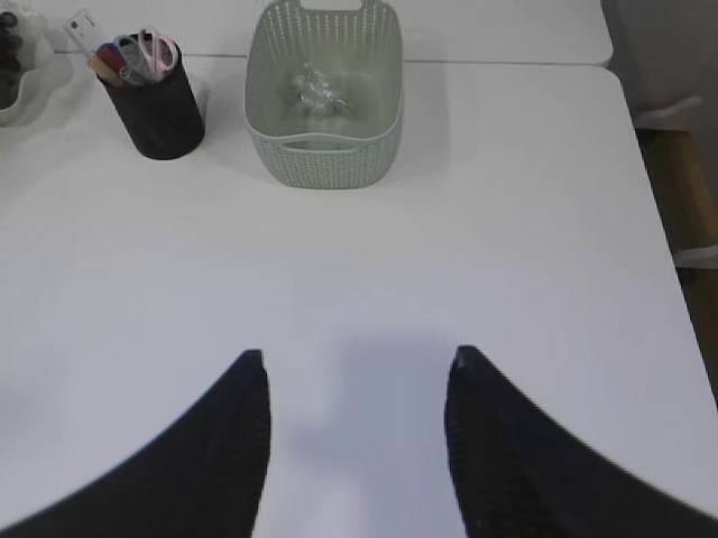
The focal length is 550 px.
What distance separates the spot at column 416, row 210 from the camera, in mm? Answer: around 570 mm
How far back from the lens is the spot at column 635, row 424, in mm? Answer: around 458 mm
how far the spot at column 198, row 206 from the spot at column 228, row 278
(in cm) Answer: around 9.5 cm
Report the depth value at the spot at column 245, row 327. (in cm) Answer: around 50.5 cm
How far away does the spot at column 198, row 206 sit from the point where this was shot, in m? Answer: around 0.576 m
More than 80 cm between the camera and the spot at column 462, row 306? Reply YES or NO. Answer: NO
